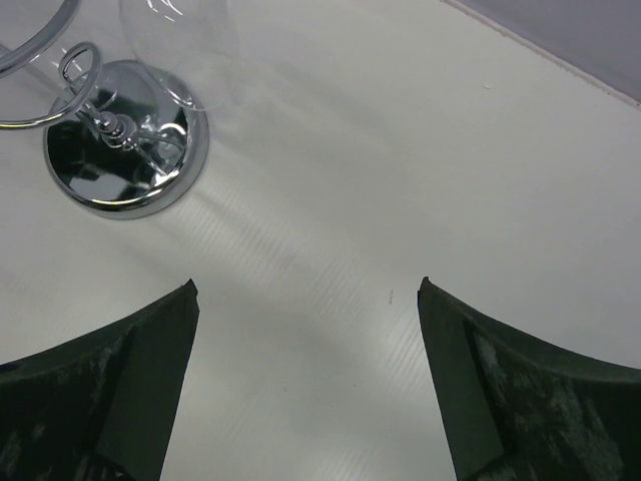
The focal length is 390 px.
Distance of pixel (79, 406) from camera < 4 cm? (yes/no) No.
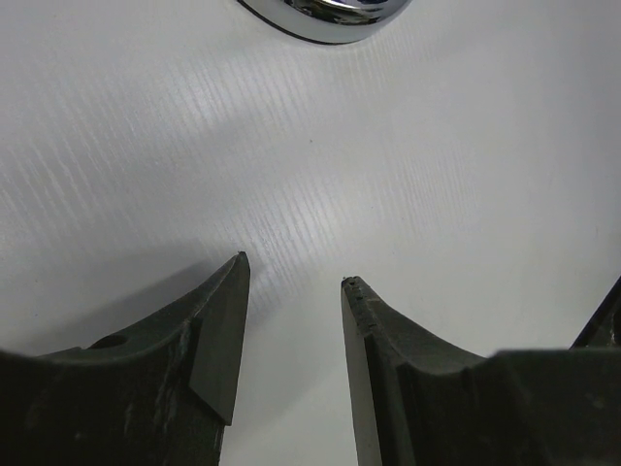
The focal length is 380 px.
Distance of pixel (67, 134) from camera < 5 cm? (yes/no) No.
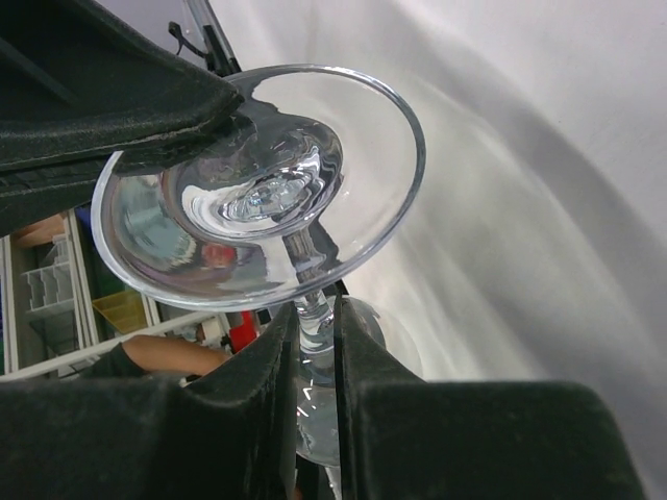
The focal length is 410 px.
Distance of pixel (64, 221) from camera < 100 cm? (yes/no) No.
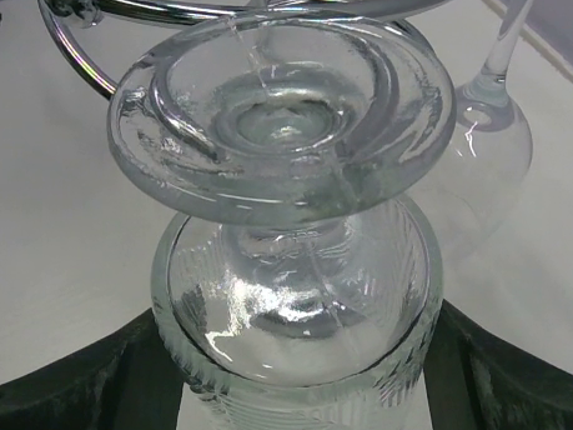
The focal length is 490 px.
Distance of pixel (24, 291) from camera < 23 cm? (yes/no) No.
